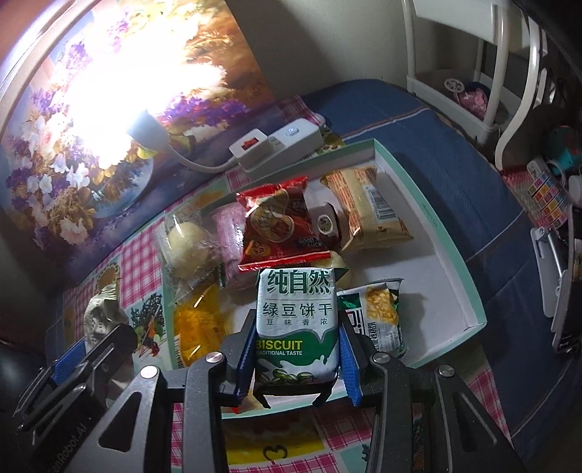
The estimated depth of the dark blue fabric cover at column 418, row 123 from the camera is 10.2 in.
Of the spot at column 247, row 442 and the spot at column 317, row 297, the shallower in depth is the spot at column 317, row 297.
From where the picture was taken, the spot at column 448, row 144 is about 9.1 in away.
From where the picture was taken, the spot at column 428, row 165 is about 9.0 in away.
